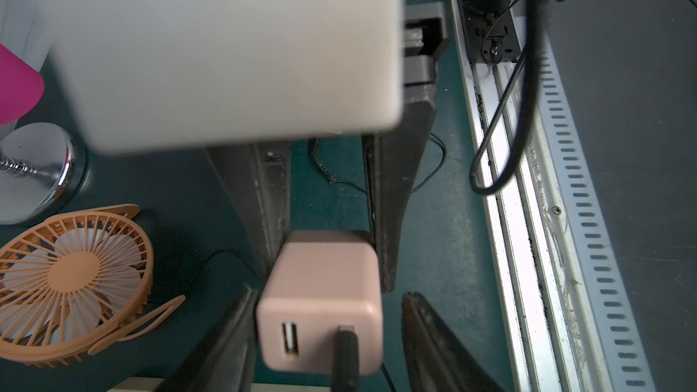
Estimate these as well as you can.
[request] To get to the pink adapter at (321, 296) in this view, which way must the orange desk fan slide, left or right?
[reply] right
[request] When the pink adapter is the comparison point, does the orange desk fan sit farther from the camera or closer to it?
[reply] farther
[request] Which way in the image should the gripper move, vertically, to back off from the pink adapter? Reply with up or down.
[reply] down
